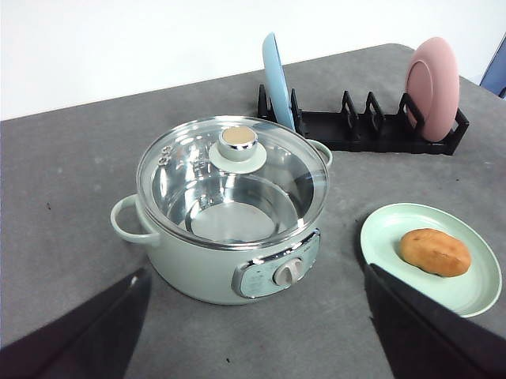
Query: Write the position of the potato relative to the camera as x, y, z, in cm, using the axes x right, y up, z backward.
Result: (23.7, -8.7, -51.9)
Query: position of the knob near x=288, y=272 wrt camera, x right, y up, z backward, units cm?
Result: (2.9, -9.5, -40.7)
